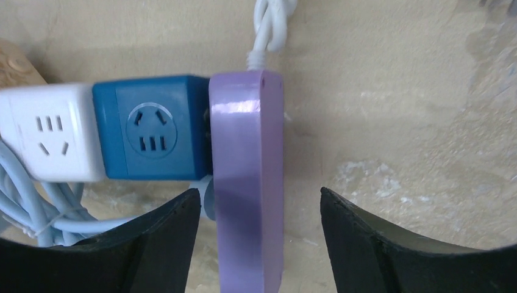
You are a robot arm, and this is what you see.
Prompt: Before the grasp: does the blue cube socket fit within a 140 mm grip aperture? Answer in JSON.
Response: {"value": true}

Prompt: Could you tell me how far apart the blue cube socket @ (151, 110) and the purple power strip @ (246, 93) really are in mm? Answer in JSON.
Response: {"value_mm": 53}

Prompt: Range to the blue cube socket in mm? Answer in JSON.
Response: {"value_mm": 144}

